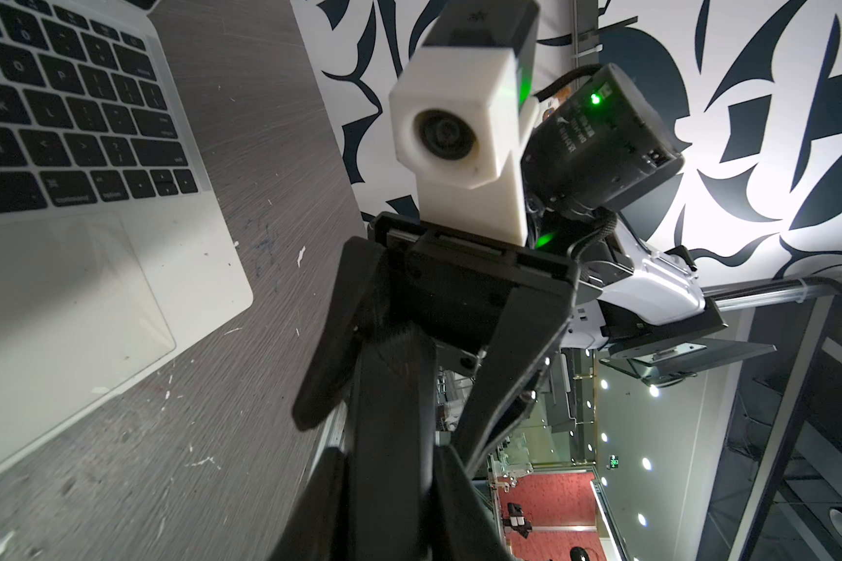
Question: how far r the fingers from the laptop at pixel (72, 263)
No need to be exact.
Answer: Approximately 0.18 m

